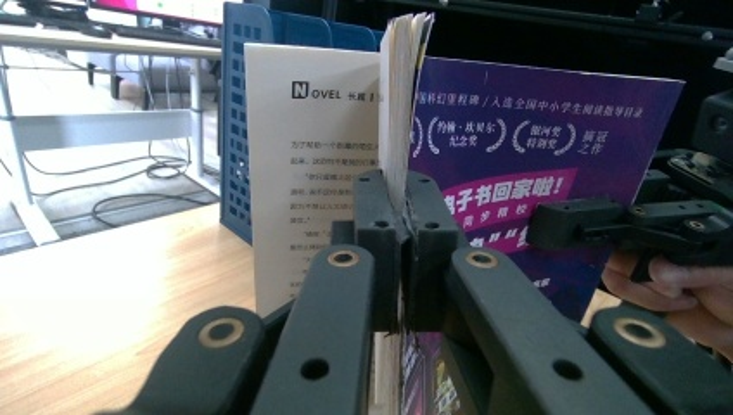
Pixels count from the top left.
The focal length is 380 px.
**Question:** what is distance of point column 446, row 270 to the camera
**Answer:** ~8 cm

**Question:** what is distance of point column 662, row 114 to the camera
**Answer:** ~18 cm

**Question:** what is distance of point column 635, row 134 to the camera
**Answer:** ~18 cm

